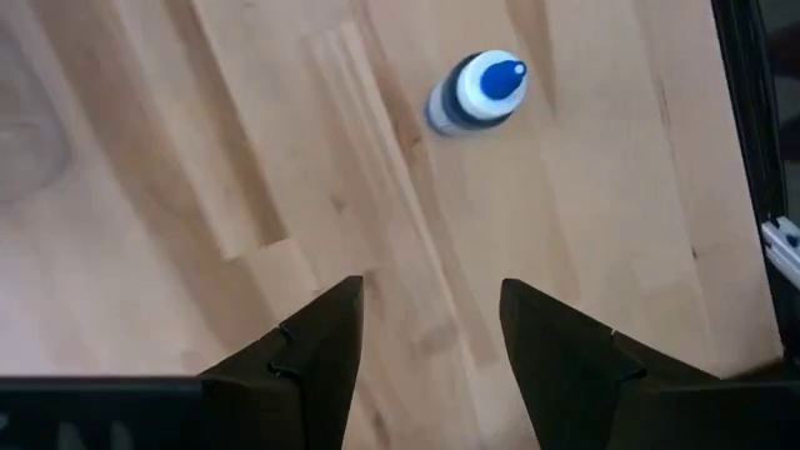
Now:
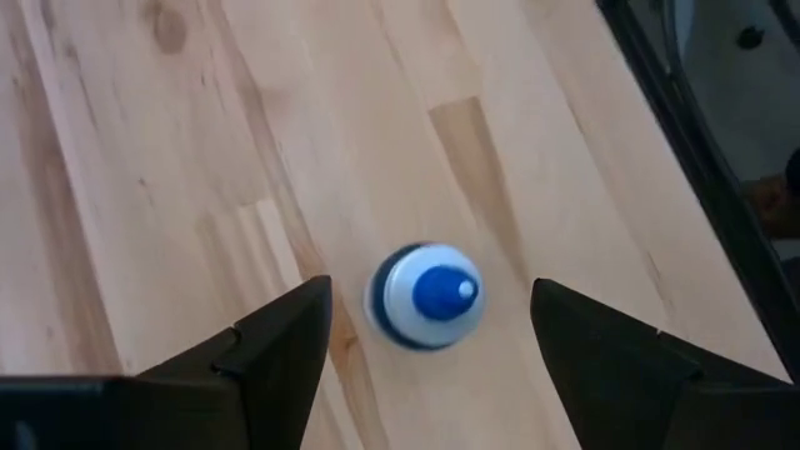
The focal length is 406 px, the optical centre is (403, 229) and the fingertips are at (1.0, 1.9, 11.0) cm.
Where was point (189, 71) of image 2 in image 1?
out of view
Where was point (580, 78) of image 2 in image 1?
out of view
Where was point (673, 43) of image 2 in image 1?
out of view
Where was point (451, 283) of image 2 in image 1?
[509, 66]
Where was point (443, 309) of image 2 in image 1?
[503, 86]
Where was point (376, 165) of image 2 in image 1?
out of view
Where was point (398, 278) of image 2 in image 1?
[471, 70]
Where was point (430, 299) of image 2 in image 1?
[493, 81]
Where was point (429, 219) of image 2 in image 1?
[481, 36]
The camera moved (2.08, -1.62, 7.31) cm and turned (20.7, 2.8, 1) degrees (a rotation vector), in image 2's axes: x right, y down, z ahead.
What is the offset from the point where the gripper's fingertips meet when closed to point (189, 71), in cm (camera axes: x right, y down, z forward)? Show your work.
Same point in image 1: out of view, so can't triangulate
Depth ~ 21.3 cm
Right of the camera ~ -11.4 cm
Down from the camera ~ -8.4 cm
Offset = (right, down, depth) - fingertips = (-11.4, -8.4, 21.3) - (1.0, 1.9, 11.0) = (-12.4, -10.3, 10.3) cm
Is that point where the fingertips would close? no
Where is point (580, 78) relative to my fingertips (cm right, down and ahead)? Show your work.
Same point in image 1: out of view, so can't triangulate
Depth ~ 24.4 cm
Right of the camera ~ 10.8 cm
Down from the camera ~ -9.2 cm
Offset = (right, down, depth) - fingertips = (10.8, -9.2, 24.4) - (1.0, 1.9, 11.0) = (9.8, -11.1, 13.4) cm
Is that point where the fingertips would close? no
